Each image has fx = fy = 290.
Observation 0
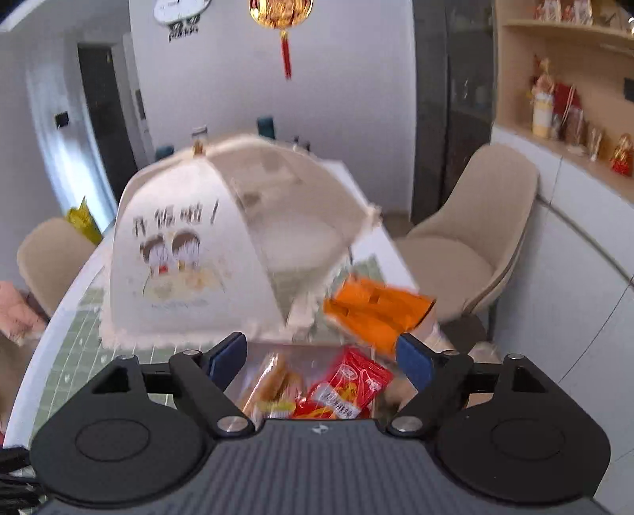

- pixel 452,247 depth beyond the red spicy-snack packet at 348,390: 85.8 cm.
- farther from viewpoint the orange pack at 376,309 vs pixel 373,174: Pixel 373,174.
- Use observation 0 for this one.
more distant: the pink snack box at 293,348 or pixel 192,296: Pixel 192,296.
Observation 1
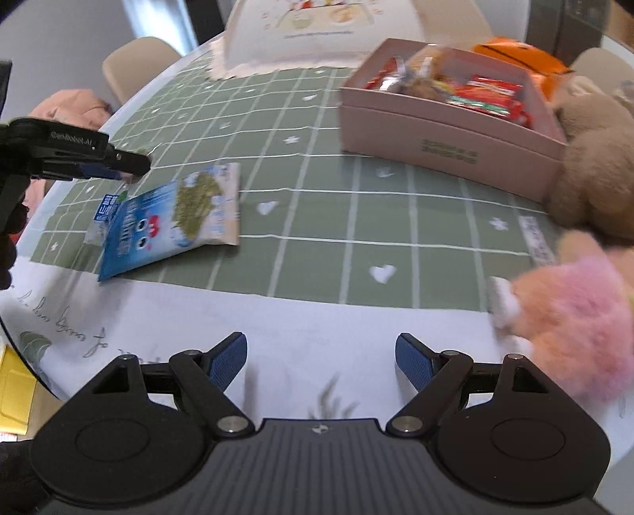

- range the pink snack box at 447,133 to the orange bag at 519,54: 27.8 cm.
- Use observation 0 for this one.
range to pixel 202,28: 127.2 cm.
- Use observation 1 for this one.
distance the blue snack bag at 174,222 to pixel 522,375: 24.9 cm.
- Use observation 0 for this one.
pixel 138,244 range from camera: 46.6 cm.
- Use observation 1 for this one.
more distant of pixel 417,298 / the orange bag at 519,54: The orange bag at 519,54.
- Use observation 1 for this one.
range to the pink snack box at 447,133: 20.7 cm.
